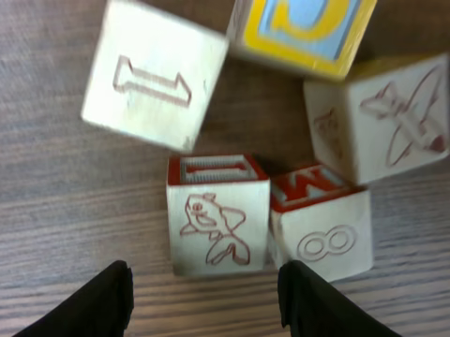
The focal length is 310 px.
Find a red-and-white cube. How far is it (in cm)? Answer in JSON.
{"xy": [319, 205], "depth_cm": 9.0}
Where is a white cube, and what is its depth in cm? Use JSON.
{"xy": [160, 54], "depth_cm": 7.2}
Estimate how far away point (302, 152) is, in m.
0.116
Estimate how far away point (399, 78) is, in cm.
8.0
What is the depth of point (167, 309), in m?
0.135
